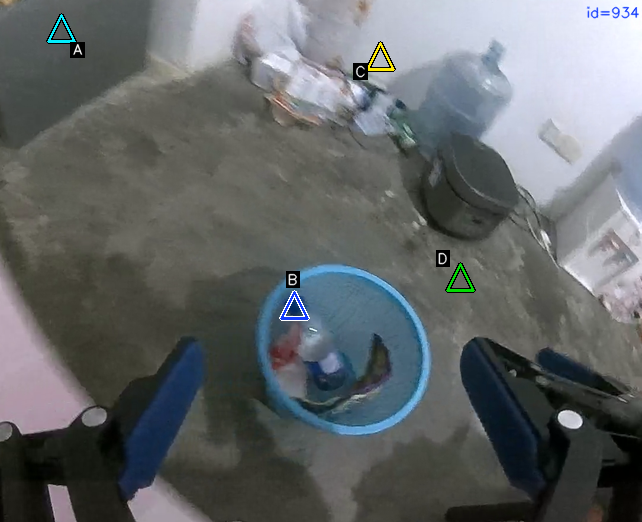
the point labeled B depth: 52.8 cm
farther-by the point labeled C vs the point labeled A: 64.5 cm
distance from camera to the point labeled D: 93.4 cm
